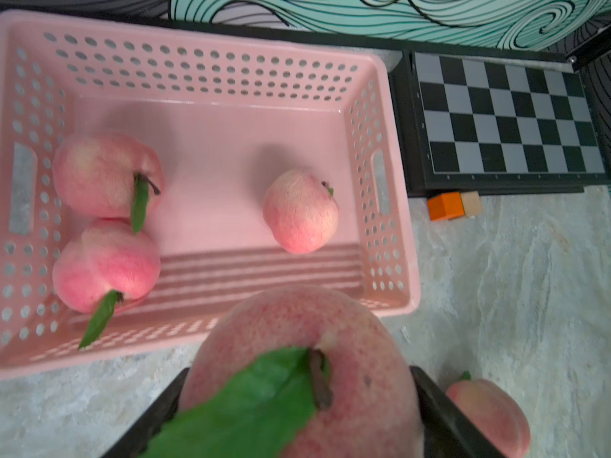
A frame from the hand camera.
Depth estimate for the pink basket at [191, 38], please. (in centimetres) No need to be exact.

24 centimetres.

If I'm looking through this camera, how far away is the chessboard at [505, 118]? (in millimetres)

374 millimetres.

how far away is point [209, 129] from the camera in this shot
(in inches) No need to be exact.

12 inches.

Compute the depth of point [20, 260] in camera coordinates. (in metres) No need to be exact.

0.19 metres.

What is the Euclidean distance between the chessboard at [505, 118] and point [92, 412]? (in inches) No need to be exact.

23 inches.

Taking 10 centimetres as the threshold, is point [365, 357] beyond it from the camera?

No.

